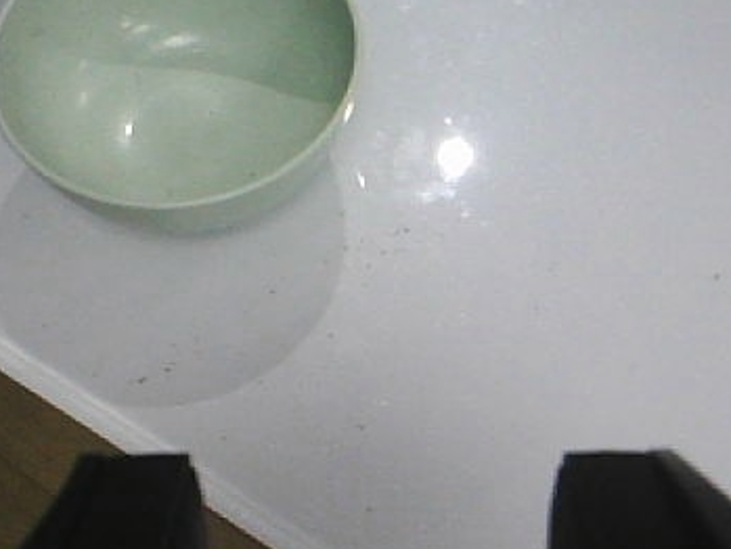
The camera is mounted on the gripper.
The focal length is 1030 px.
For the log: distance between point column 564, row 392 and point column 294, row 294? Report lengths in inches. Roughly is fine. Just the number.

4

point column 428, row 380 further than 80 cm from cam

No

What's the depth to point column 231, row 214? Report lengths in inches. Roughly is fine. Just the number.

14

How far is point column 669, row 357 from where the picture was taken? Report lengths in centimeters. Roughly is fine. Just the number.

38

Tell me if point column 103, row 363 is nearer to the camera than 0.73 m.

Yes

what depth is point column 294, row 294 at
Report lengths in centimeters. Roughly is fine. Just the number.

39

